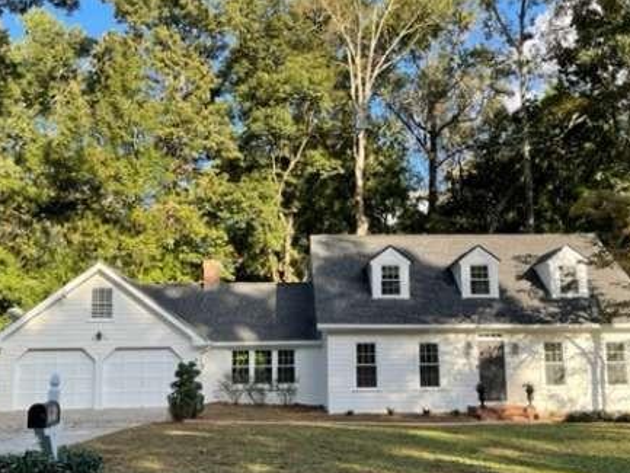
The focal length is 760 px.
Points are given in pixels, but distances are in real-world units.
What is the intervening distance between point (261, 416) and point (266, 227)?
14.9 meters

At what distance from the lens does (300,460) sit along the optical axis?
36.7 feet

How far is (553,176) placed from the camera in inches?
1483

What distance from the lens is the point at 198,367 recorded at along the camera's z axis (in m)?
24.8

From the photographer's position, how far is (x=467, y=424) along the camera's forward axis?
19038mm

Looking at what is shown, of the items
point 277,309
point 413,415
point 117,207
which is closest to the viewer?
point 413,415

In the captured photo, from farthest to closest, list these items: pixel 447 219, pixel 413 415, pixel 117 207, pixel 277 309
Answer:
pixel 447 219
pixel 117 207
pixel 277 309
pixel 413 415

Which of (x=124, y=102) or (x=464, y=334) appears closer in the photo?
(x=464, y=334)

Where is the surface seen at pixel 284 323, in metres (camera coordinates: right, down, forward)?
(-1.05, 3.02, 26.24)

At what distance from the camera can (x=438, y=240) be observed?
2731cm

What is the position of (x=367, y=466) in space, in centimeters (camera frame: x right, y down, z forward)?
(75, 327, 1076)

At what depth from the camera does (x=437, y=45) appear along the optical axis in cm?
3875

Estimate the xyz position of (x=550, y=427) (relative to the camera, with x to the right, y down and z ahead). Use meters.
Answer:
(5.46, 4.41, 17.41)

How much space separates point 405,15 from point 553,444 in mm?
27631

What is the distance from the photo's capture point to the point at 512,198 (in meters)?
39.1

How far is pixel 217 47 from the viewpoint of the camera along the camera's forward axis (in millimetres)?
37754

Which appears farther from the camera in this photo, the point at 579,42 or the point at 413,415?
the point at 579,42

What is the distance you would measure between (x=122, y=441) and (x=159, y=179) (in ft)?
69.6

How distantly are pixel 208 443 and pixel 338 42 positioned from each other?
29.0 metres

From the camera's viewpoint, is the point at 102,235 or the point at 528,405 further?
the point at 102,235

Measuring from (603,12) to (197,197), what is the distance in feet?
65.0

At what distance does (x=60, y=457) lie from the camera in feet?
25.0

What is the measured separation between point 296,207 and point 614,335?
1890cm
